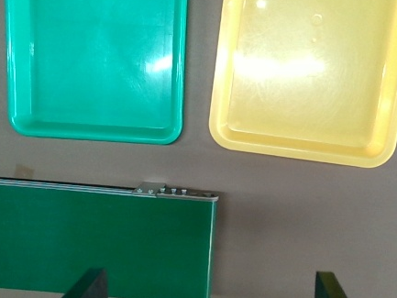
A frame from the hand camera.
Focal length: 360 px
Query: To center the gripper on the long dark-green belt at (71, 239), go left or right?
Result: left
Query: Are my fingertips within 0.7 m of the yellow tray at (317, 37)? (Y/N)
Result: Y
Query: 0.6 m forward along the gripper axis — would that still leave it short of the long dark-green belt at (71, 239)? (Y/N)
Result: N
